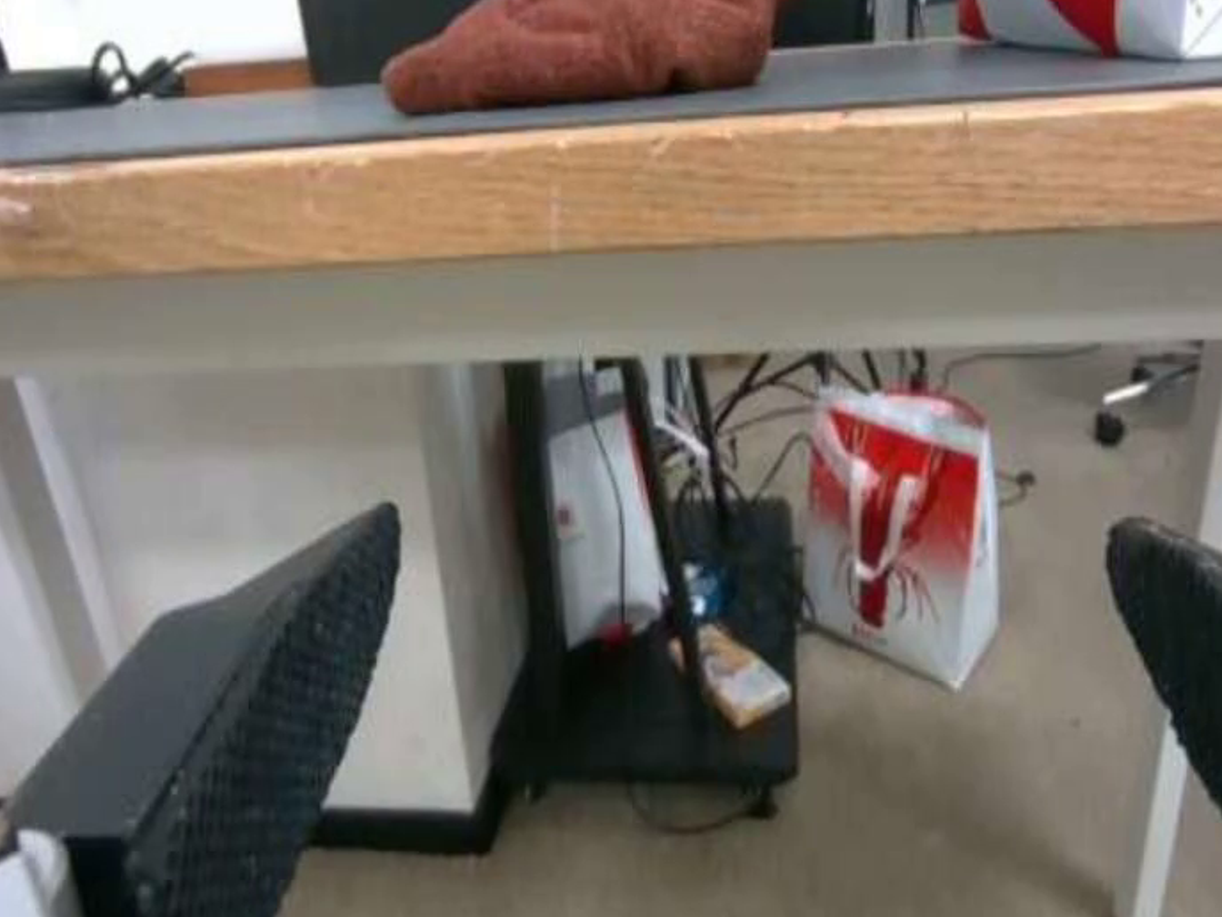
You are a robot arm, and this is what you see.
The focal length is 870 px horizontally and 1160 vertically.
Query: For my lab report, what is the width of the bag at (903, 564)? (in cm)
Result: I'd put it at 30.7 cm.
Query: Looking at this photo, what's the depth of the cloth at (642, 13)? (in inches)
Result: 11.1 in or so.
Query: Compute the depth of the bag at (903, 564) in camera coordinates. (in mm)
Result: The bag at (903, 564) sits about 1384 mm away.
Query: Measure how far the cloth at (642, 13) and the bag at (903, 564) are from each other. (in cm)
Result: I get 118.0 cm.
